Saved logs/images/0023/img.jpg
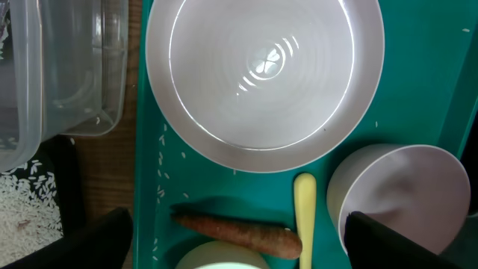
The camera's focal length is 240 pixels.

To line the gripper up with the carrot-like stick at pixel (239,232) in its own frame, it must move 4 inches down.
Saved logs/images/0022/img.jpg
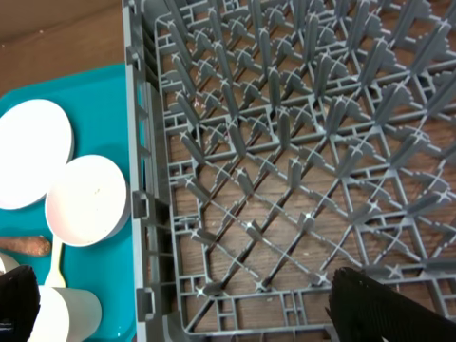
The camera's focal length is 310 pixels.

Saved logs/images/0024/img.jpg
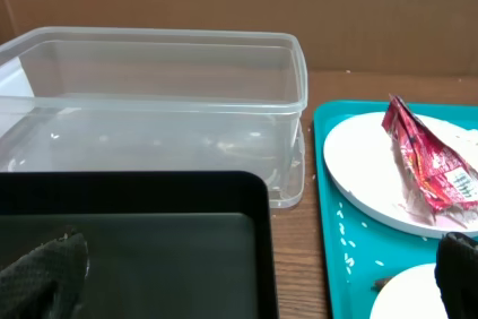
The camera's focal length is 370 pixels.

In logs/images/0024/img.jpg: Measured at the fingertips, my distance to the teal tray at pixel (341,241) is 9 inches.
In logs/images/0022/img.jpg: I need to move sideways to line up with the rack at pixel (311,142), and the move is 6 inches to the right.
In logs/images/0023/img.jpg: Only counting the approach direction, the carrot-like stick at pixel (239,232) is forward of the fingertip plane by 4 inches.
